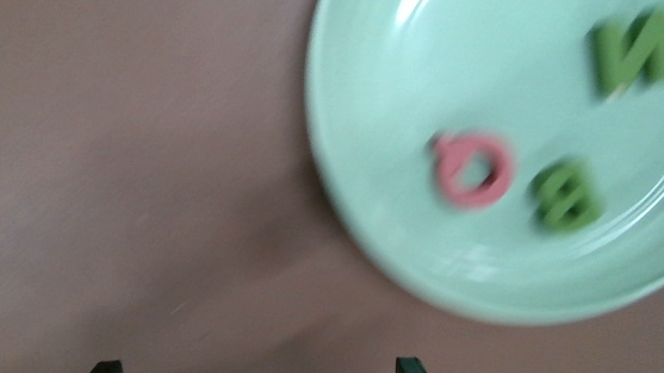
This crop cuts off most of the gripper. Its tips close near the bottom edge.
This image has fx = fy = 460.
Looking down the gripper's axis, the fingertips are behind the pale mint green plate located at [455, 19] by 4.0 cm.
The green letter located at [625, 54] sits 19.5 cm from the gripper's fingertips.
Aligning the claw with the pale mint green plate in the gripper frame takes 8.0 cm right and 13.0 cm up.
